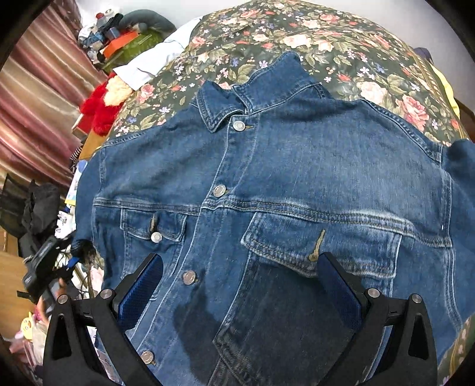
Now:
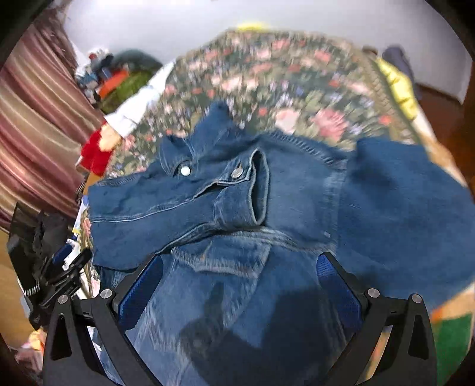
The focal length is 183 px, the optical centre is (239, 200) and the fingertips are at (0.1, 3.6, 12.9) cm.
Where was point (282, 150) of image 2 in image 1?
[384, 125]
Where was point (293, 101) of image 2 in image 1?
[375, 77]
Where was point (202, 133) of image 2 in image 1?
[268, 82]
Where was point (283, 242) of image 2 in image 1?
[412, 233]
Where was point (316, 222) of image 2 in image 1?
[434, 213]
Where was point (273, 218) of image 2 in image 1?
[396, 205]
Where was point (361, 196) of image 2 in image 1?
[465, 193]
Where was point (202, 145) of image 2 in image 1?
[268, 96]
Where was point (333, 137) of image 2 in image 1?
[418, 125]
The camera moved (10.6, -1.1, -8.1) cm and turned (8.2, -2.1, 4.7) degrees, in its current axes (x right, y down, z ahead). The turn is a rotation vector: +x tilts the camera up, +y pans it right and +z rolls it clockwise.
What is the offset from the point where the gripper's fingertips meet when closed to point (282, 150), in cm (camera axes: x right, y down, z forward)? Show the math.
In image 1: (384, 125)
Lens distortion: too large to triangulate
Depth by eye ≈ 23.2 cm
Right of the camera ≈ 5.7 cm
Down from the camera ≈ -6.7 cm
Offset = (right, down, depth) − fingertips = (5.7, -6.7, 23.2) − (0.1, 3.6, 12.9) = (5.6, -10.3, 10.3) cm
If I closed now, would that point be between the fingertips? no
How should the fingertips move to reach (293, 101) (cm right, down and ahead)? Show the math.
In image 1: (375, 77)
Lens distortion: too large to triangulate
Depth by eye ≈ 26.6 cm
Right of the camera ≈ 9.1 cm
Down from the camera ≈ -16.6 cm
Offset = (right, down, depth) − fingertips = (9.1, -16.6, 26.6) − (0.1, 3.6, 12.9) = (9.0, -20.2, 13.7) cm
If I closed now, would that point be between the fingertips? no
